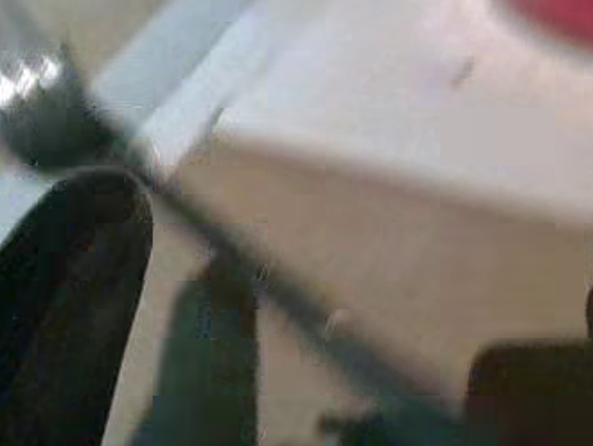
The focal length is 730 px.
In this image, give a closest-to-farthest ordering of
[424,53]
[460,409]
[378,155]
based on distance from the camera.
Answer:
[460,409] → [378,155] → [424,53]

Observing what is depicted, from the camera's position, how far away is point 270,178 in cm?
16.8

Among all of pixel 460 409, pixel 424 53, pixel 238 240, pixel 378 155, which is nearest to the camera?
pixel 460 409

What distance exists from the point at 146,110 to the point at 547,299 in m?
0.112

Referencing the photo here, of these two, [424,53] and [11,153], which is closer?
[11,153]

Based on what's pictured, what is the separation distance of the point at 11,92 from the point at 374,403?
10.9cm

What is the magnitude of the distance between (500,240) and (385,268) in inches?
1.01

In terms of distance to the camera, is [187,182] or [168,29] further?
[168,29]

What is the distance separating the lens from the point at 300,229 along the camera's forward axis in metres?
0.154

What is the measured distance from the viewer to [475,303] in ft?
0.449

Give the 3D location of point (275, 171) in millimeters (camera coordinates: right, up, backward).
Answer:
(-5, 12, -170)

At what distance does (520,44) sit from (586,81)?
0.083ft

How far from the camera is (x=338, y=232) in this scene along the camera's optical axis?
0.153 meters

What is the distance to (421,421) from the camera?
0.392ft

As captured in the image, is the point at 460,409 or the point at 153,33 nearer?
the point at 460,409

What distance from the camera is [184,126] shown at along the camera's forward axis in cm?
18.6

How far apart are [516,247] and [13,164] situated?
0.386ft

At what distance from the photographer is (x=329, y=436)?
0.119 meters

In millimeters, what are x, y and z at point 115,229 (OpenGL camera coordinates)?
(-21, -1, -86)

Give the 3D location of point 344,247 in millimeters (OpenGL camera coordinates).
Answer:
(10, -5, -150)

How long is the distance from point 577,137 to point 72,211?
132 millimetres

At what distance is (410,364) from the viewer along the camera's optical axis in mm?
127

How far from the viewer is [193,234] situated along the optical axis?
0.154 m
